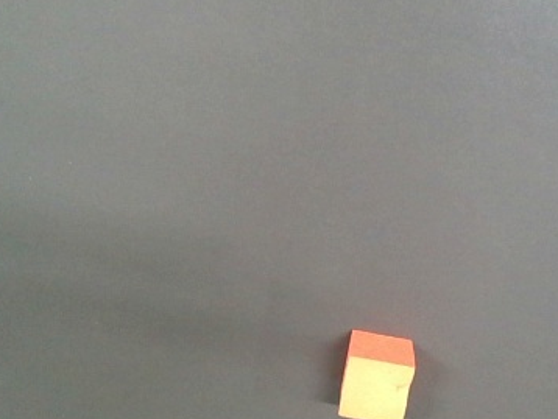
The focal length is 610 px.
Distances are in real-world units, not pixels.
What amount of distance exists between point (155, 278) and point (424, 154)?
0.285 meters

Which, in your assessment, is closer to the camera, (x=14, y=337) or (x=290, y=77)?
(x=290, y=77)

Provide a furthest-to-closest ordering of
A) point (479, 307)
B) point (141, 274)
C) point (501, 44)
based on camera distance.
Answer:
point (141, 274)
point (479, 307)
point (501, 44)

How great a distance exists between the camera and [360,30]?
53.2 centimetres

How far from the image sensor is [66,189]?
1.965 ft

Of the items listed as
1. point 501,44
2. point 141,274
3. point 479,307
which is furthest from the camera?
point 141,274

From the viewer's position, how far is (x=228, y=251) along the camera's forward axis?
58.6 cm

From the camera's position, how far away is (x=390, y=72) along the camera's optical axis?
534 mm

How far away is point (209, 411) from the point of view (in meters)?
0.621

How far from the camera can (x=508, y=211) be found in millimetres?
539

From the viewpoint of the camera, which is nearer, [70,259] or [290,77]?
[290,77]

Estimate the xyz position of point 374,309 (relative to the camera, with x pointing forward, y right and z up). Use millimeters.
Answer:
(575, 93, -97)

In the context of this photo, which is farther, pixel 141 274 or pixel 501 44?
pixel 141 274

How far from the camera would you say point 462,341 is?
567 millimetres

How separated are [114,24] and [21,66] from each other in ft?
0.321

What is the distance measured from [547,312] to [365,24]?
12.40 inches

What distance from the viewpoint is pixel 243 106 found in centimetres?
55.9

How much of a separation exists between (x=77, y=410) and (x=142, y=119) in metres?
0.317

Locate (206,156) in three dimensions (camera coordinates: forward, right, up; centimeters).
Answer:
(57.2, -6.6, 4.8)

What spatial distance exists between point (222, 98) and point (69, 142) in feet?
0.500

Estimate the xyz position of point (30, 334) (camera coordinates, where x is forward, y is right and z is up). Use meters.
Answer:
(0.633, -0.255, -0.129)

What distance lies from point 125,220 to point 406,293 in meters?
0.279

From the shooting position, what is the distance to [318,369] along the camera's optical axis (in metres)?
0.595
